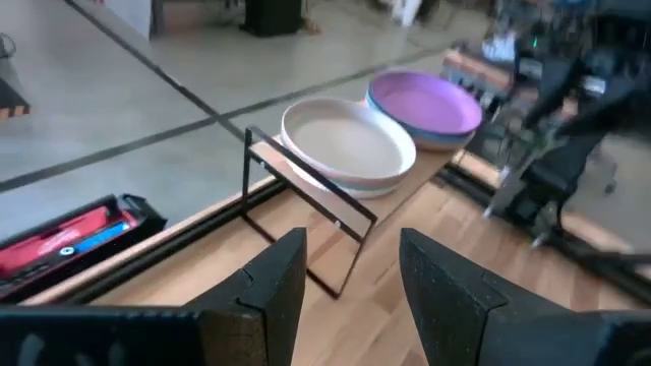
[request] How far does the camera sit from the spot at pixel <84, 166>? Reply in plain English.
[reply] Maybe 168 centimetres.
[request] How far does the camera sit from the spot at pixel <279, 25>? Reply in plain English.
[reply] Maybe 364 centimetres.
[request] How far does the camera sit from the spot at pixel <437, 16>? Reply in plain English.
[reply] Maybe 483 centimetres.
